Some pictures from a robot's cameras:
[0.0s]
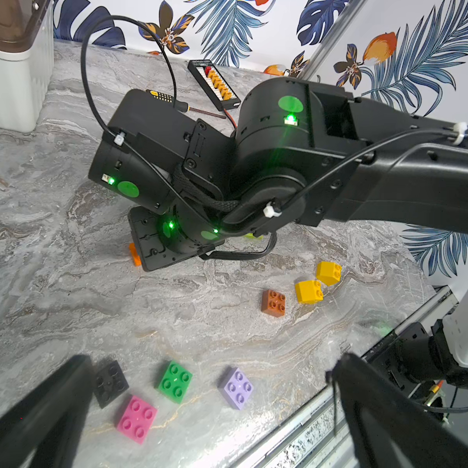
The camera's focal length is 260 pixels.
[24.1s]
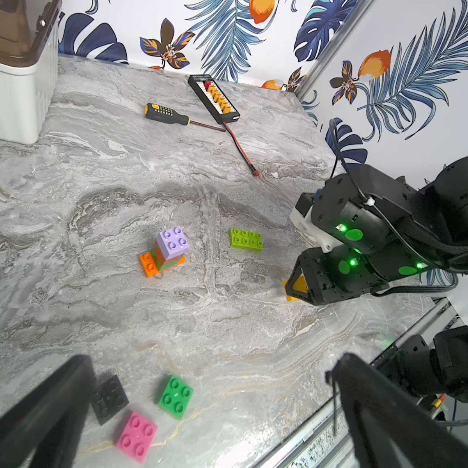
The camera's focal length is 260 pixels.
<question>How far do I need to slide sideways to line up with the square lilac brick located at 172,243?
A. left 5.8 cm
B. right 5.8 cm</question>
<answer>A</answer>
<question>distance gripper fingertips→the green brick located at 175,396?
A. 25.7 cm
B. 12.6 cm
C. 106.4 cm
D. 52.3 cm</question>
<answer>A</answer>
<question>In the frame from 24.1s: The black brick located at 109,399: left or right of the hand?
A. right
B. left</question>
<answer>B</answer>
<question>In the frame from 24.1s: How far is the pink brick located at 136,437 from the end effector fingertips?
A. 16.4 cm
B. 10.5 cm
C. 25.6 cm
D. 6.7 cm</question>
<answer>C</answer>
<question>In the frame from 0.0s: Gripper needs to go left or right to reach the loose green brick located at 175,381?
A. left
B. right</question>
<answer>A</answer>
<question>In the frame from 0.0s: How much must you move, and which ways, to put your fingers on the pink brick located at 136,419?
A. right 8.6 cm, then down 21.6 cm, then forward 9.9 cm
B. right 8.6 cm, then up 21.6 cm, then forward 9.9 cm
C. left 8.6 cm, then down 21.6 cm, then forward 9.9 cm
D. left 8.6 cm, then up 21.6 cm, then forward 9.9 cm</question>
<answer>C</answer>
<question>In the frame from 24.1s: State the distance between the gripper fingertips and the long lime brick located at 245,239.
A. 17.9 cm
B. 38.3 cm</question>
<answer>B</answer>
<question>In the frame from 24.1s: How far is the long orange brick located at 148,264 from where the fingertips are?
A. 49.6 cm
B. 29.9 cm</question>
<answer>B</answer>
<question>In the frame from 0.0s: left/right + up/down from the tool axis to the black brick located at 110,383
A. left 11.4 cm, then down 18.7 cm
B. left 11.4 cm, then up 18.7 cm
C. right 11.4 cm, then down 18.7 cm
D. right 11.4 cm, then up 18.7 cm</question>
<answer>A</answer>
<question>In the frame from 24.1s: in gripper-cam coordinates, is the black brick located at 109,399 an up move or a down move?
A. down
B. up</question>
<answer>A</answer>
